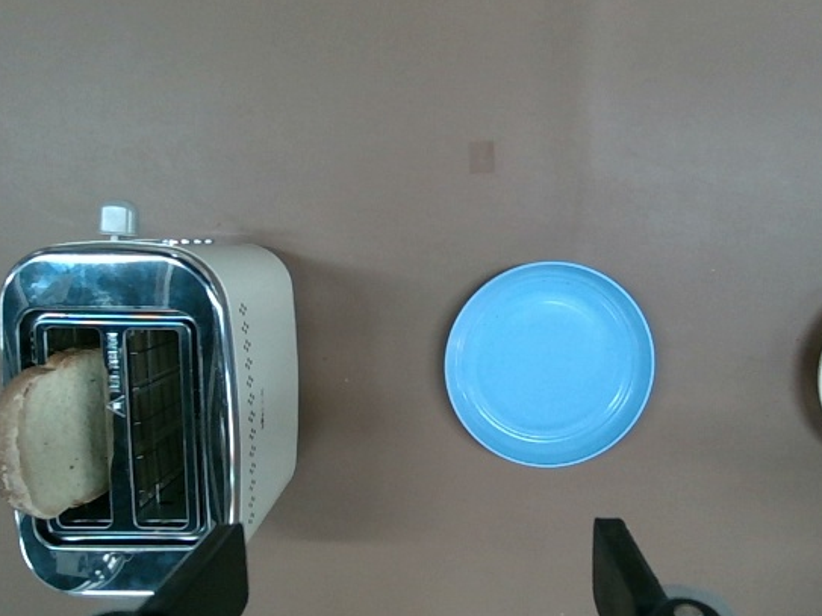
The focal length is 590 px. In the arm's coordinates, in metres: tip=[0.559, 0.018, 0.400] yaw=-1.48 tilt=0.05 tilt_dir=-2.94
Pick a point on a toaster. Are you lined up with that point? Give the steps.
Toaster: at (188, 317)
Going straight down, the gripper lands at: (447, 318)
Gap right in the picture ≈ -0.166 m
Gap up in the picture ≈ 0.031 m
Picture right, in the arm's axes = (cos(yaw), sin(yaw)) = (cos(-1.48), sin(-1.48)) = (0.091, -0.996)
Picture up, in the arm's axes = (-sin(yaw), cos(yaw)) = (0.996, 0.091)
Move = gap right × picture right + gap up × picture up = -0.166 × (0.091, -0.996) + 0.031 × (0.996, 0.091) = (0.016, 0.168) m
Goal = tip + move = (0.559, 0.018) + (0.016, 0.168) = (0.575, 0.186) m
Length of the move = √(0.016² + 0.168²) = 0.169 m
Lined up (within 0.02 m)? 0.169 ≥ 0.02, so no
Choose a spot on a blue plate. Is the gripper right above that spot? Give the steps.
Blue plate: at (551, 344)
Going straight down, the gripper lands at: (447, 318)
Gap right in the picture ≈ 0.100 m
Gap up in the picture ≈ -0.027 m
Picture right, in the arm's axes = (cos(yaw), sin(yaw)) = (cos(-1.48), sin(-1.48)) = (0.091, -0.996)
Picture up, in the arm's axes = (-sin(yaw), cos(yaw)) = (0.996, 0.091)
Move = gap right × picture right + gap up × picture up = 0.100 × (0.091, -0.996) + (-0.027) × (0.996, 0.091) = (-0.018, -0.102) m
Goal = tip + move = (0.559, 0.018) + (-0.018, -0.102) = (0.541, -0.084) m
Length of the move = √((-0.018)² + (-0.102)²) = 0.104 m
Lined up (within 0.02 m)? 0.104 ≥ 0.02, so no
